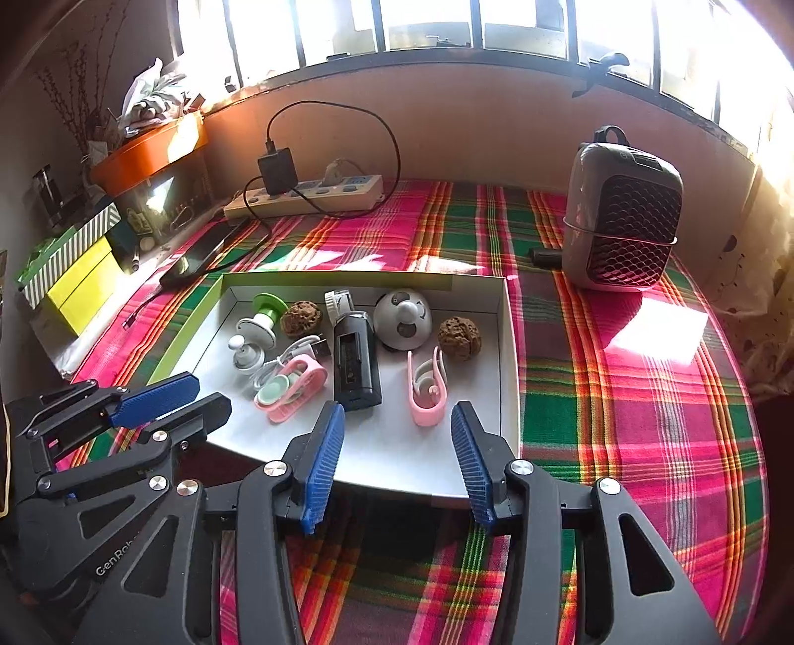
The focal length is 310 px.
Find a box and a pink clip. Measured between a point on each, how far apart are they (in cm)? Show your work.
Box: at (387, 453), depth ≈ 16.3 cm
Pink clip: at (434, 386), depth ≈ 17.2 cm
Difference in the image plane ≈ 4.6 cm
Depth difference = 17.2 - 16.3 = 0.9 cm
Distance = √(difference in the image plane² + depth difference²) = √(4.6² + 0.9²) = 4.7 cm
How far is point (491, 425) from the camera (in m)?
0.167
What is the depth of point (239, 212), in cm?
41.1
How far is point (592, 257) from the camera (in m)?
0.206
